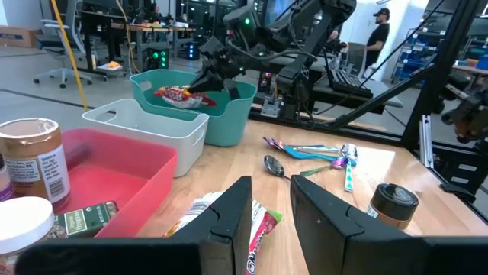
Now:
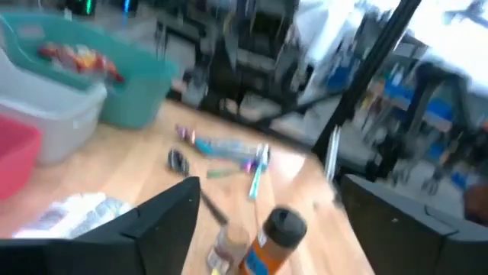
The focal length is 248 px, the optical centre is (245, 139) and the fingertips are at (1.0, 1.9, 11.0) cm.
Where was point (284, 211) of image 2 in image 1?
[392, 185]
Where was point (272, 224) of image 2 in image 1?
[381, 199]
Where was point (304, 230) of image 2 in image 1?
[416, 201]
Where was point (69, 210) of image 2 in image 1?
[208, 202]
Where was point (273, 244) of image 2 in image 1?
[385, 216]
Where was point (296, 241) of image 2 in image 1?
[408, 214]
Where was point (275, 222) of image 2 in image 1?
[384, 195]
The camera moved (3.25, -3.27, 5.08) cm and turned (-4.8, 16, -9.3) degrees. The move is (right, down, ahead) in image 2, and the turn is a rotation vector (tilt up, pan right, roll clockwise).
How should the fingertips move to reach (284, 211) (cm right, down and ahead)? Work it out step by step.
Match in image 1: (392, 185)
Lens distortion: small
Without the rotation = (392, 185) rotated by (4.8, -16, 9.3) degrees = (302, 175)
Parallax in y = 175 - 211 = -36 px
Pixels from centre = 175 - 139 = 36 px
Depth = (focal length * move down - pixels from centre * move ahead) / parallax = (248 * (-3.27) - 36 * 5.08) / (-36) = (-810.96 - 182.88) / (-36) = -993.84 / (-36) = 27.6 cm
Right of the camera = (x - centre x) * depth / focal length = (284 - 245) * 27.6 / 248 = 4.3 cm
Down from the camera = (y - centre y) * depth / focal length = (211 - 139) * 27.6 / 248 = 8.0 cm
From the fingertips = (right, down, depth) - fingertips = (4.3, 8.0, 27.6) - (1.0, 1.9, 11.0) = (3.3, 6.1, 16.6) cm
Would the fingertips close on that exact spot? no
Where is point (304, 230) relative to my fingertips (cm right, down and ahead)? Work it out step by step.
Match in image 1: (416, 201)
Lens distortion: small
Without the rotation = (416, 201) rotated by (4.8, -16, 9.3) degrees = (318, 191)
Parallax in y = 191 - 230 = -39 px
Pixels from centre = 191 - 139 = 52 px
Depth = (focal length * move down - pixels from centre * move ahead) / parallax = (248 * (-3.27) - 52 * 5.08) / (-39) = (-810.96 - 264.16) / (-39) = -1075.12 / (-39) = 27.6 cm
Right of the camera = (x - centre x) * depth / focal length = (304 - 245) * 27.6 / 248 = 6.6 cm
Down from the camera = (y - centre y) * depth / focal length = (230 - 139) * 27.6 / 248 = 10.1 cm
From the fingertips = (right, down, depth) - fingertips = (6.6, 10.1, 27.6) - (1.0, 1.9, 11.0) = (5.6, 8.2, 16.6) cm
Would the fingertips close on that exact spot? no
